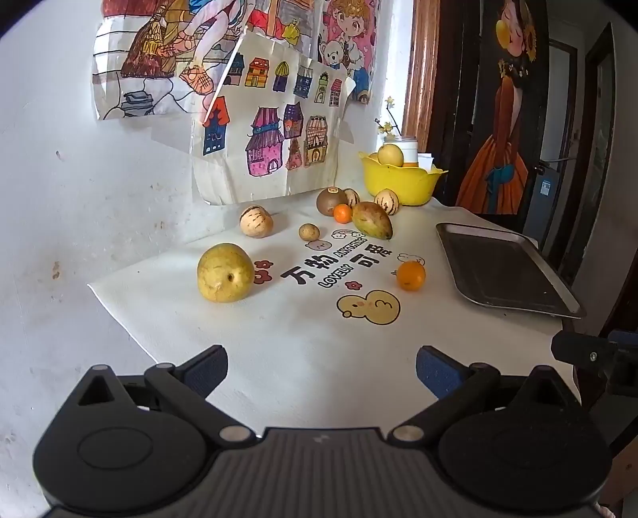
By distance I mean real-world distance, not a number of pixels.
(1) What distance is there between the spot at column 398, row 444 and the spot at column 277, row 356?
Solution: 17.5 centimetres
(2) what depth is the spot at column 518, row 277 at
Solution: 37.9 centimetres
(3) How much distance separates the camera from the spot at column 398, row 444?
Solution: 5.5 centimetres
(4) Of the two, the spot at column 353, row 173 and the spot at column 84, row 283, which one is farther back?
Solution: The spot at column 353, row 173
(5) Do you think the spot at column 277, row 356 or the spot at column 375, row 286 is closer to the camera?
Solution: The spot at column 277, row 356
